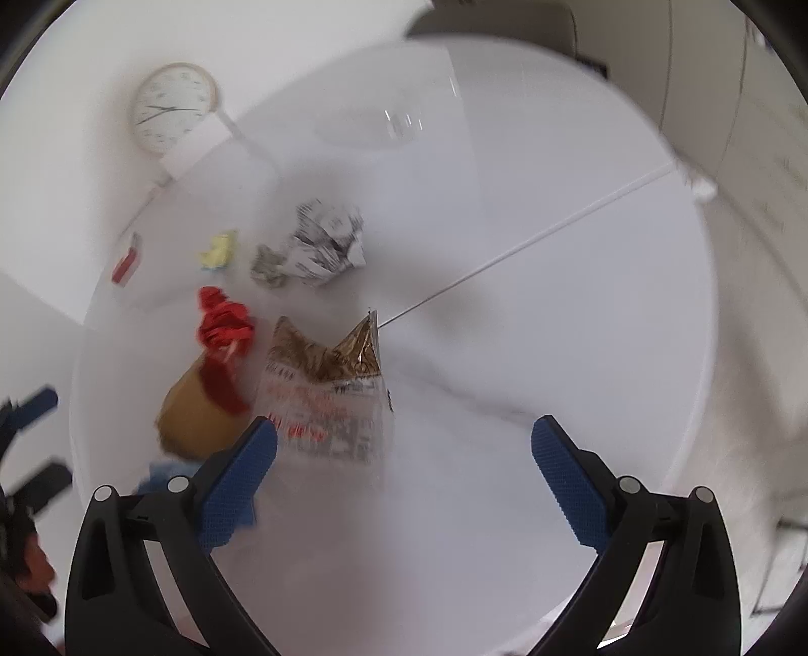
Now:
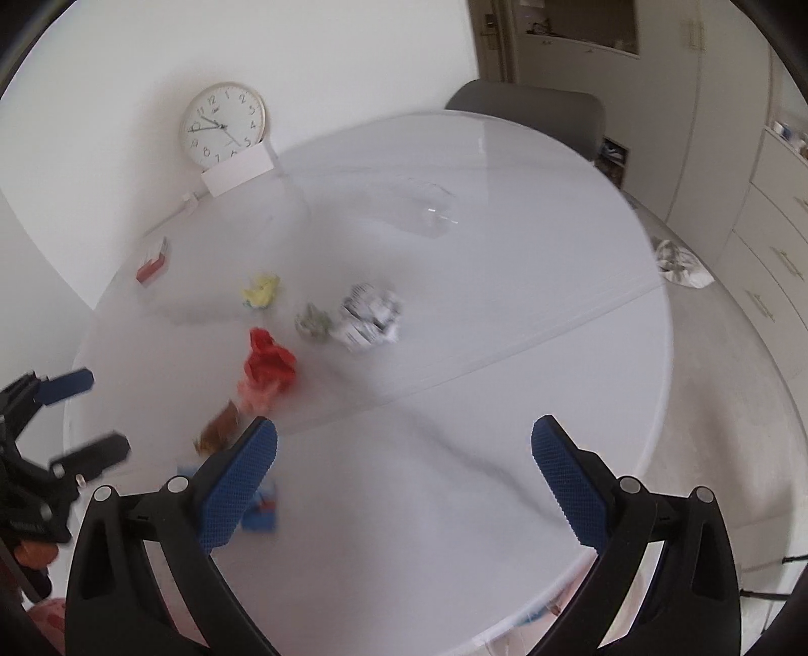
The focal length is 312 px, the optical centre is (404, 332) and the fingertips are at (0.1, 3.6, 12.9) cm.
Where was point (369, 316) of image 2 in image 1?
[323, 238]
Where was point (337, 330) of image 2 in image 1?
[285, 262]
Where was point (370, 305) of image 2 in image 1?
[320, 223]
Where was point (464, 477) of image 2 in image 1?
[469, 424]
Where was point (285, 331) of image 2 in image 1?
[241, 285]
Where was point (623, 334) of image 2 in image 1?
[639, 223]
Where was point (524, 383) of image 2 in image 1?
[522, 293]
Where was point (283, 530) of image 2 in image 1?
[265, 512]
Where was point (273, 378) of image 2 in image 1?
[229, 339]
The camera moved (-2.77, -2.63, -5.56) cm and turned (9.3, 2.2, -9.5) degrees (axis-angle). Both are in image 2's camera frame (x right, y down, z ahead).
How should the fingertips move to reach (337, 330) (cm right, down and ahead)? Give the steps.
Same point in image 1: (285, 262)
Lens distortion: too large to triangulate
Depth by eye ≈ 28.1 cm
Right of the camera = (x − centre x) × depth / focal length = (337 − 404) × 28.1 / 312 = -6.0 cm
Down from the camera = (y − centre y) × depth / focal length = (330 − 332) × 28.1 / 312 = -0.2 cm
From the fingertips = (right, down, depth) − fingertips = (-6.0, -0.2, 28.1) − (0.1, 3.6, 12.9) = (-6.1, -3.8, 15.2) cm
Between the fingers? no
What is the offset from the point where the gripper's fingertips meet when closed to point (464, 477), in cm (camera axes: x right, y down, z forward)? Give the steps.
Same point in image 1: (469, 424)
Lens distortion: too large to triangulate
Depth by eye ≈ 21.3 cm
Right of the camera ≈ 4.5 cm
Down from the camera ≈ 10.9 cm
From the fingertips = (right, down, depth) − fingertips = (4.5, 10.9, 21.3) − (0.1, 3.6, 12.9) = (4.4, 7.3, 8.4) cm
Between the fingers? no
